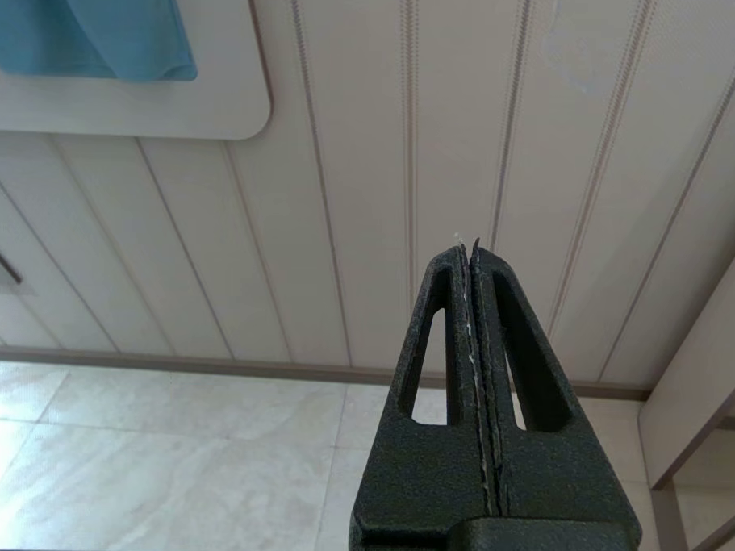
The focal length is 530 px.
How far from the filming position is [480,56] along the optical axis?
1.999ft

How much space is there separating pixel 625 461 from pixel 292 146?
2.722 feet

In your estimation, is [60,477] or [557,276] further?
[60,477]

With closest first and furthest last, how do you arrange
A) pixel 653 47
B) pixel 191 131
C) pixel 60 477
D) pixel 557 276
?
pixel 653 47, pixel 191 131, pixel 557 276, pixel 60 477

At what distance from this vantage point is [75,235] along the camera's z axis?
91.1 cm

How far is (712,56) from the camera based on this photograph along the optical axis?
0.563 meters

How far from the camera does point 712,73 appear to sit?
0.577m

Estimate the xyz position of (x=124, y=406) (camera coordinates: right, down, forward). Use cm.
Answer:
(-49.1, 27.0, 111.6)

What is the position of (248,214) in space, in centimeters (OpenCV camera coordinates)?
(-18.0, -9.4, 83.4)

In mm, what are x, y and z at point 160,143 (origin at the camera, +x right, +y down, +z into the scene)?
(-283, -182, 756)

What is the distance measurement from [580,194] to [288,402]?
70.1cm

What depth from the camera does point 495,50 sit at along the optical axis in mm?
601

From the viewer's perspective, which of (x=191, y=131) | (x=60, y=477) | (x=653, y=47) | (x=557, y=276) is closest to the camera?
(x=653, y=47)

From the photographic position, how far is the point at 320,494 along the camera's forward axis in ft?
3.143

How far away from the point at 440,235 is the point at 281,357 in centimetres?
47.1

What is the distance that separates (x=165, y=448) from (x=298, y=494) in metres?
0.282

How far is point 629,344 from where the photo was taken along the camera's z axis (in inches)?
36.71

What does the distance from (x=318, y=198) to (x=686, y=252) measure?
22.44 inches

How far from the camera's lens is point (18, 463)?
107.0 cm

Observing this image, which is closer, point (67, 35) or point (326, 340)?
point (67, 35)

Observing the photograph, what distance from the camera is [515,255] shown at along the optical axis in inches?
32.14

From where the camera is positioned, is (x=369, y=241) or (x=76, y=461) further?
(x=76, y=461)

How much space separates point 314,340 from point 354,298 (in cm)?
16.0
